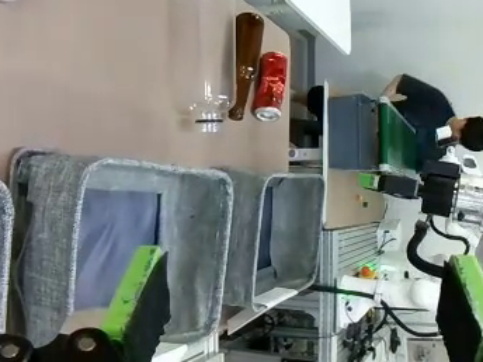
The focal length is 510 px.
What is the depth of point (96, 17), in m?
0.577
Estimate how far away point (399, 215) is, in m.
3.027
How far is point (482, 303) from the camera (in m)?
0.111
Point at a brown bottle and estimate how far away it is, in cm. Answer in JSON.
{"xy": [249, 24], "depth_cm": 89.8}
